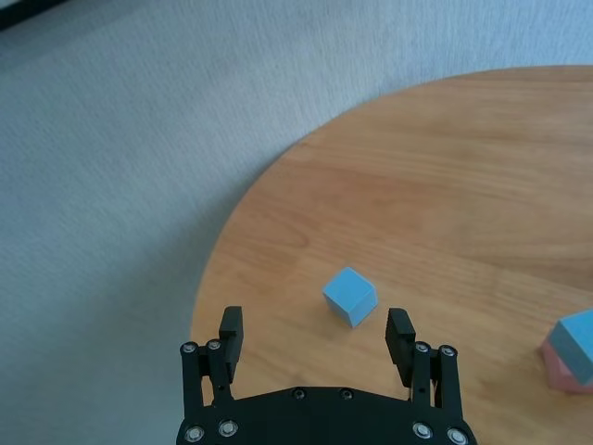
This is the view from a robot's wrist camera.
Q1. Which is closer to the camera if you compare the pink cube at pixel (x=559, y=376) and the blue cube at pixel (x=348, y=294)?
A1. pink cube

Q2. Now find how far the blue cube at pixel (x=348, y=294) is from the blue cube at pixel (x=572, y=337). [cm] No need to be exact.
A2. 14

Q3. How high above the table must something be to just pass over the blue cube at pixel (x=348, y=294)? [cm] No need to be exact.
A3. 3

